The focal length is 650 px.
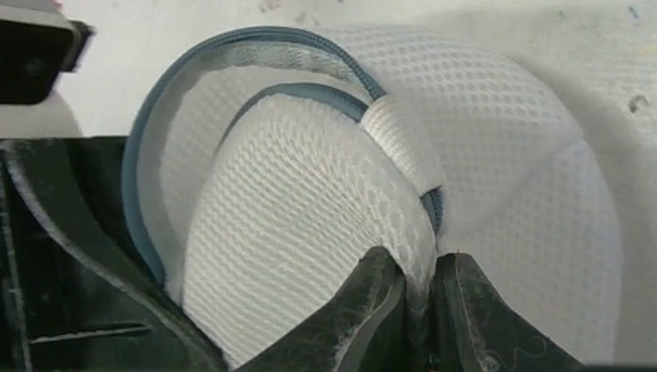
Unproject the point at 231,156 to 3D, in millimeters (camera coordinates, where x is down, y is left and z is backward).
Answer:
(-9, 30, -213)

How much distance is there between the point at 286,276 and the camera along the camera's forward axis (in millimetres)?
205

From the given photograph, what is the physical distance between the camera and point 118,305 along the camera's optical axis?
0.846ft

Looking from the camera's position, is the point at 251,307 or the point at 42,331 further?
the point at 42,331

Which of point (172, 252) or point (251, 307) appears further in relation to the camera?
point (172, 252)

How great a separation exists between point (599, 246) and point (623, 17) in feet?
0.27

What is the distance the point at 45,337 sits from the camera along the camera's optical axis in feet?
0.86

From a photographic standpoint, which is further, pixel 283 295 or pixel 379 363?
pixel 283 295

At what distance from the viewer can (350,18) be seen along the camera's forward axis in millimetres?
320

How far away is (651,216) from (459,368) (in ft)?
0.47

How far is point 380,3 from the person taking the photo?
30.3cm

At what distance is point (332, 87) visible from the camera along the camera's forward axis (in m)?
0.17

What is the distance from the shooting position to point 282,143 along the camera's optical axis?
7.46 inches

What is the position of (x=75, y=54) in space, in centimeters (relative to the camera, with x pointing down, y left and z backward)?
(-5.6, 10.6, -29.5)

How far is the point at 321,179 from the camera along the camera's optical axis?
0.18 metres

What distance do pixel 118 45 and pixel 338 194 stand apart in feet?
1.43

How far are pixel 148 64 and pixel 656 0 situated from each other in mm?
392

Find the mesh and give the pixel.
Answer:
(297, 226)
